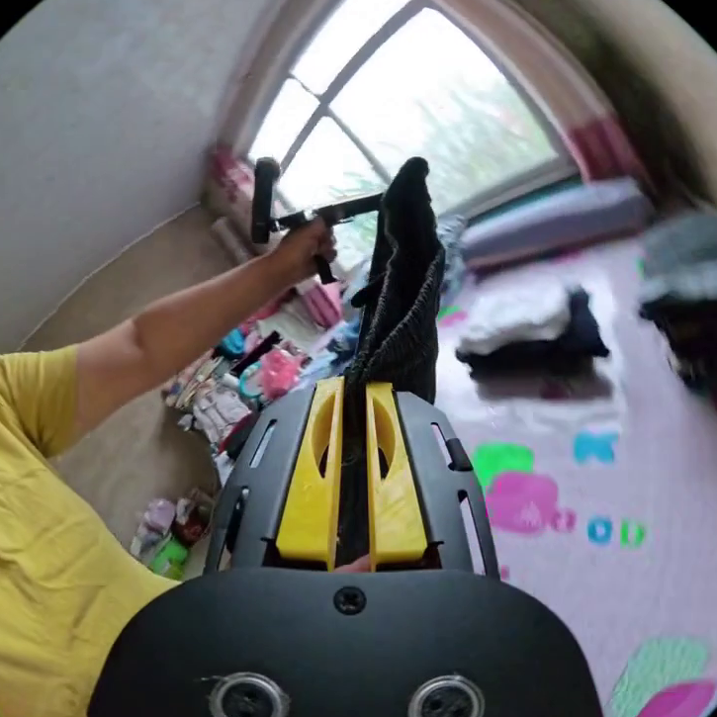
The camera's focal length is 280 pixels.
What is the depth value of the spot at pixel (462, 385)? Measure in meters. 0.890 meters
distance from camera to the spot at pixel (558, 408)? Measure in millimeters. 570 millimeters
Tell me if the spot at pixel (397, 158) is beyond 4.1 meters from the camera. No
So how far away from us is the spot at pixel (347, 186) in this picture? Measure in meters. 2.309 meters
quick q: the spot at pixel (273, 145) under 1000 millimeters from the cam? No
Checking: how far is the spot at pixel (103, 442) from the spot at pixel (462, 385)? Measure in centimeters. 362.9 centimeters
